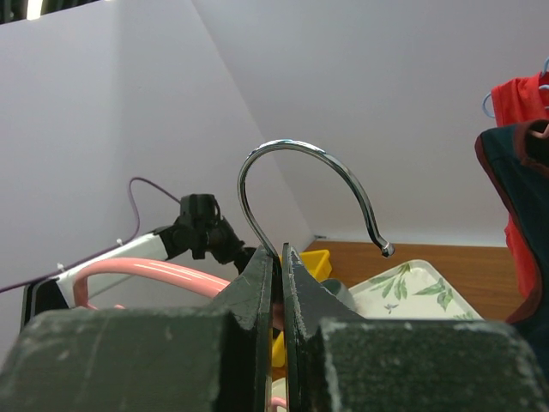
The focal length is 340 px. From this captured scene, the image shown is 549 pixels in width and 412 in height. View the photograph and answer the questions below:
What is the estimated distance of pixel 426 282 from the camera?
76.8cm

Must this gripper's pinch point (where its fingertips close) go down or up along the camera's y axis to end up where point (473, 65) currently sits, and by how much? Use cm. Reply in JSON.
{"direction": "up", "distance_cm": 29.4}

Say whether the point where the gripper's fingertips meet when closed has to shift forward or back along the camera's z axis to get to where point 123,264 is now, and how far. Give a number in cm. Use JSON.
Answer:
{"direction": "forward", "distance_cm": 2.0}

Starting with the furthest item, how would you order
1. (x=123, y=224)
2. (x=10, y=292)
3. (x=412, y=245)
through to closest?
(x=412, y=245) → (x=123, y=224) → (x=10, y=292)

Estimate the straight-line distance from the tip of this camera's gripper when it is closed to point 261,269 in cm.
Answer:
3.9

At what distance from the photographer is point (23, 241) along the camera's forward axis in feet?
2.355

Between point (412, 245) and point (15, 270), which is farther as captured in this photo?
point (412, 245)

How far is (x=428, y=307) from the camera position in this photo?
2.301 feet

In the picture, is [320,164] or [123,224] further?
[320,164]

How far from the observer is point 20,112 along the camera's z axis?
72.5 cm

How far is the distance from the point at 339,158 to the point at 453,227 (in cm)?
35.5

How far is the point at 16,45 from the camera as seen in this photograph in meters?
0.727

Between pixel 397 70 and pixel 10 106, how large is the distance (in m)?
0.838

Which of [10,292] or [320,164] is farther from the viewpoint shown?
[320,164]

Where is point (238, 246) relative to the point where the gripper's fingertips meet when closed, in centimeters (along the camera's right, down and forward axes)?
(-9.6, 6.4, 62.9)

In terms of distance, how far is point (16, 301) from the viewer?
70.2 cm

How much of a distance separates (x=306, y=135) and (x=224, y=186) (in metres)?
0.294

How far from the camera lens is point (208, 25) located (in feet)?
3.314

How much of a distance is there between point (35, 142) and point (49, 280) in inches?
16.52

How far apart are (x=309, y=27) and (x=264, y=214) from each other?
57.4 cm

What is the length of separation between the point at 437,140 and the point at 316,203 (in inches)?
18.88

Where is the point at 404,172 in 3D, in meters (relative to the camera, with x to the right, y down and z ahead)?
(0.315, -0.100, 0.861)

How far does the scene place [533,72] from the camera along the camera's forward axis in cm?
58.0

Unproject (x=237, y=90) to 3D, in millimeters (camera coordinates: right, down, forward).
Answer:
(-142, -386, 1079)

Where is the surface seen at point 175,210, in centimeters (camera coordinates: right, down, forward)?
(-29.3, -0.1, 93.4)

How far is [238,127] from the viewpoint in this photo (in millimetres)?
1076

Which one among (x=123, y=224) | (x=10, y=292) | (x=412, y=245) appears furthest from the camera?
(x=412, y=245)
